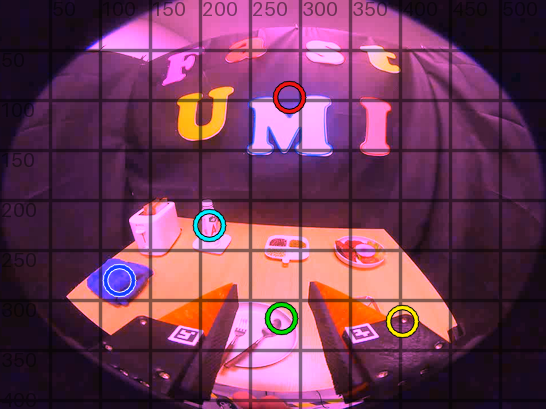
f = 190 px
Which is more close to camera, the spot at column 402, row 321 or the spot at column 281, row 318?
spot at column 402, row 321
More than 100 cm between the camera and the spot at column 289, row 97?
no
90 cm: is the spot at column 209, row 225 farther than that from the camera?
no
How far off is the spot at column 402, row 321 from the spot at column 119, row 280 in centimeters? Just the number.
55.5
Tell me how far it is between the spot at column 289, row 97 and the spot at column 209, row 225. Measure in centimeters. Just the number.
65.8
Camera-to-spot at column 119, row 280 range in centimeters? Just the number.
31.9
